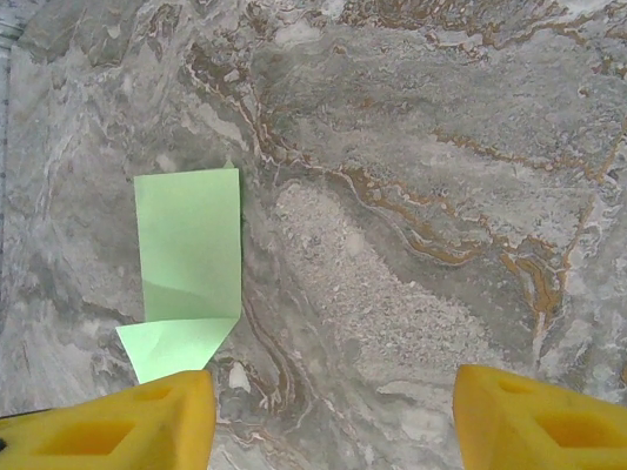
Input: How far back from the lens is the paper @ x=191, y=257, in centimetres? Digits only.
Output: 33.2
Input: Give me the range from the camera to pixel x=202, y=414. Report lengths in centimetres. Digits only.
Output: 8.9
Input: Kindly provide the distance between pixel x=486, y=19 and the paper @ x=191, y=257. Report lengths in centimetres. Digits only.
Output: 24.0
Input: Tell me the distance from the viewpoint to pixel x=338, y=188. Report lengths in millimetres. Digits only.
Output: 251
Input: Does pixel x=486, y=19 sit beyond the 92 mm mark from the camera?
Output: yep
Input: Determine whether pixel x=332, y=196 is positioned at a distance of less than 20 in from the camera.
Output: yep
